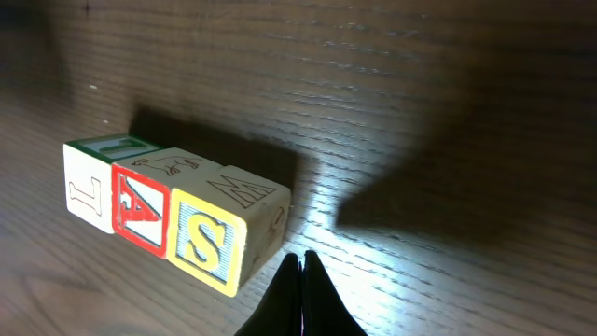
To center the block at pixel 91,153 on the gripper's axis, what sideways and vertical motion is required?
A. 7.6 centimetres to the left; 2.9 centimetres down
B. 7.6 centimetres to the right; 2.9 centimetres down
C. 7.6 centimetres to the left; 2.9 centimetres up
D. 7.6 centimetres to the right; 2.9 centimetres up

C.

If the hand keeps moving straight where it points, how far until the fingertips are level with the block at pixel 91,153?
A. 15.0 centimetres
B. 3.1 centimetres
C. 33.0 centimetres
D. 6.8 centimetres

B.

